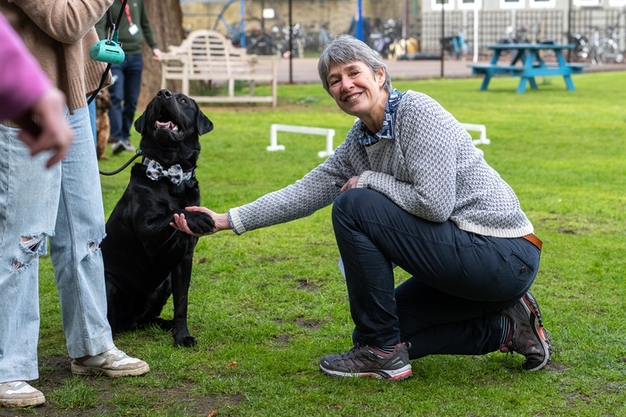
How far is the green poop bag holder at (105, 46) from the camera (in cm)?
301.4
